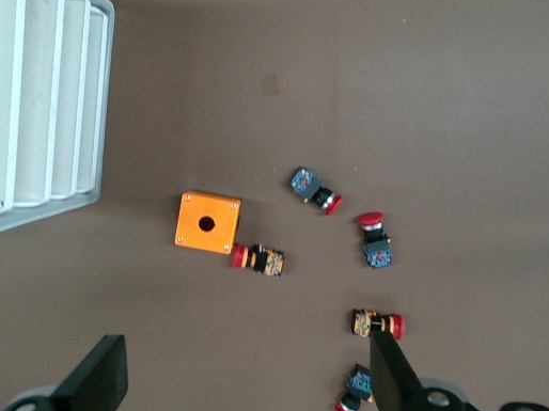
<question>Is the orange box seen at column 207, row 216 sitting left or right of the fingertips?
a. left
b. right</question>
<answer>a.</answer>
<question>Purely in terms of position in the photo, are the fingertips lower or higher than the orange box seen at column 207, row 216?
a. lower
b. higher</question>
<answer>a.</answer>
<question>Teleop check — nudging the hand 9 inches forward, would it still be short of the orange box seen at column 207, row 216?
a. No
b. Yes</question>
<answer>b.</answer>
